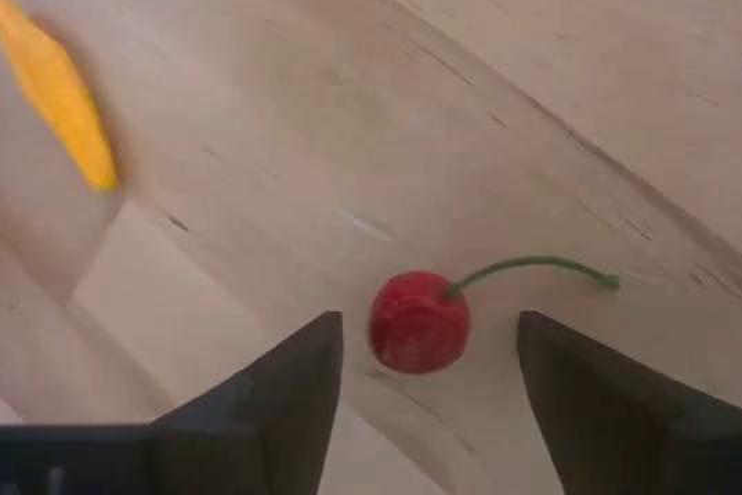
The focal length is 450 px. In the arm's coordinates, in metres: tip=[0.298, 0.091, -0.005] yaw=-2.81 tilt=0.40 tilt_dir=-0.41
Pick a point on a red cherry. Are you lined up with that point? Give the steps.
Red cherry: pixel (420, 321)
Going straight down, the gripper lands at: (438, 325)
Offset right in the picture ≈ -0.002 m
Offset up in the picture ≈ 0.003 m
Picture right, in the arm's axes = (cos(yaw), sin(yaw)) = (cos(-2.81), sin(-2.81)) = (-0.946, -0.326)
Picture up, in the arm's axes = (-sin(yaw), cos(yaw)) = (0.326, -0.946)
Move = offset right · picture right + offset up · picture up = -0.002 · (-0.946, -0.326) + 0.003 · (0.326, -0.946) = (0.003, -0.002) m
New position = tip + move = (0.298, 0.091) + (0.003, -0.002) = (0.301, 0.089) m
Distance to move = √(0.003² + (-0.002)²) = 0.004 m
Lined up (within 0.02 m)? 0.004 < 0.02, so yes
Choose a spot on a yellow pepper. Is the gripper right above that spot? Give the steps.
Yellow pepper: pixel (49, 80)
Going straight down, the gripper lands at: (438, 325)
Offset right in the picture ≈ -0.116 m
Offset up in the picture ≈ 0.065 m
Picture right, in the arm's axes = (cos(yaw), sin(yaw)) = (cos(-2.81), sin(-2.81)) = (-0.946, -0.326)
Picture up, in the arm's axes = (-sin(yaw), cos(yaw)) = (0.326, -0.946)
Move = offset right · picture right + offset up · picture up = -0.116 · (-0.946, -0.326) + 0.065 · (0.326, -0.946) = (0.131, -0.024) m
New position = tip + move = (0.298, 0.091) + (0.131, -0.024) = (0.429, 0.067) m
Distance to move = √(0.131² + (-0.024)²) = 0.133 m
Lined up (within 0.02 m)? 0.133 ≥ 0.02, so no
